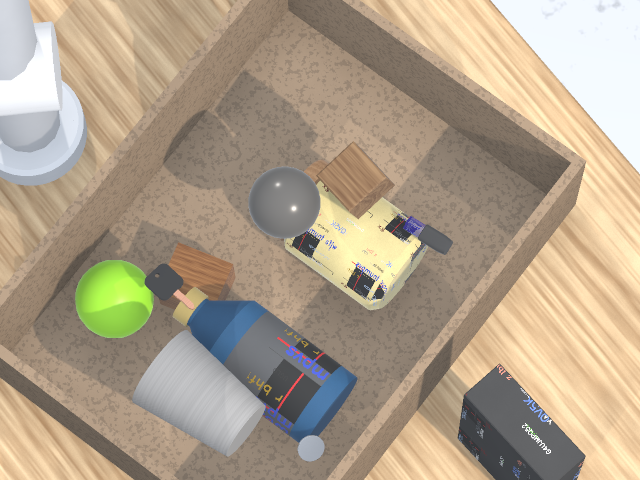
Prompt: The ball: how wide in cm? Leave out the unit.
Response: 6

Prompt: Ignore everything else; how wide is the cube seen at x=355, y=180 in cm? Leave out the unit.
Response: 5

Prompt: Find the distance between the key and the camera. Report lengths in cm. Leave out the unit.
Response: 221

